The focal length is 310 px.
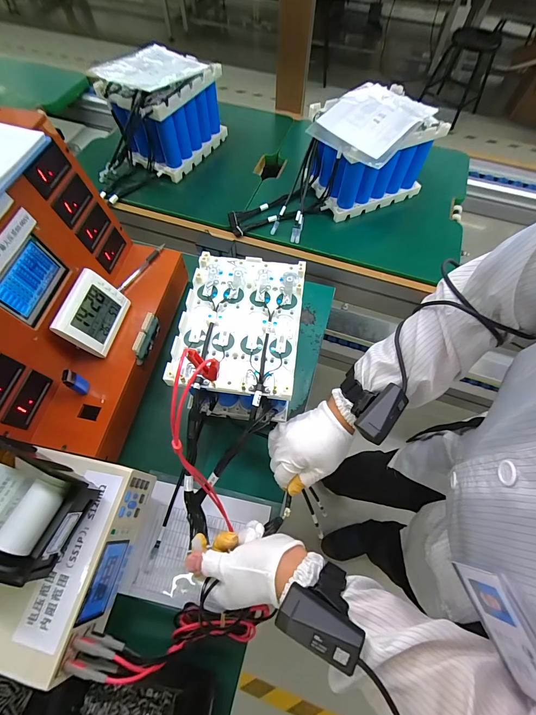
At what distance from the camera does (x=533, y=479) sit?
23.0 cm

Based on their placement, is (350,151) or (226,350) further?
(350,151)

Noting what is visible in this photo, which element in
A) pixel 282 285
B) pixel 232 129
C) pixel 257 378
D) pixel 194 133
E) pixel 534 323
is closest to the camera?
pixel 534 323

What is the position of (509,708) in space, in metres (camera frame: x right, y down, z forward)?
(0.186, 0.271, 0.240)

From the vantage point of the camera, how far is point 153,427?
564mm

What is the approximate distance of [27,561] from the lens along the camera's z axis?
13.42 inches

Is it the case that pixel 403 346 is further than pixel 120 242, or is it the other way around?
pixel 120 242

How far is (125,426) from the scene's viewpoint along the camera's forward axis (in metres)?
0.524

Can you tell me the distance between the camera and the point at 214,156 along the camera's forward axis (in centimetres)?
84.5

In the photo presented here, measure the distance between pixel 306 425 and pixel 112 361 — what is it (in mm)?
336

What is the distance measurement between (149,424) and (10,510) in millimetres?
225

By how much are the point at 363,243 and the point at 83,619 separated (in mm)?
861

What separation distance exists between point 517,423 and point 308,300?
461 millimetres

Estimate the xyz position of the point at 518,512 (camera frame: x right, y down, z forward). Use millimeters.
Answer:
(191, 118, 237)

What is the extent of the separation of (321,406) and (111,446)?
339 mm

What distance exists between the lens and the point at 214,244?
73.6 centimetres

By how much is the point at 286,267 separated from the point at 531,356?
0.348 metres

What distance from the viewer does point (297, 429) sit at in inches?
16.17

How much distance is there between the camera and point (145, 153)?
0.771 m

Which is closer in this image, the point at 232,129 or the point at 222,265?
the point at 222,265

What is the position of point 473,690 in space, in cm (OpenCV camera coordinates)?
(15.6, 25.4, 23.6)

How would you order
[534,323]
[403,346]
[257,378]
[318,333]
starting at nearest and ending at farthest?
1. [534,323]
2. [403,346]
3. [257,378]
4. [318,333]

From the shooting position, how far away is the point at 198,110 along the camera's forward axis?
2.406 feet
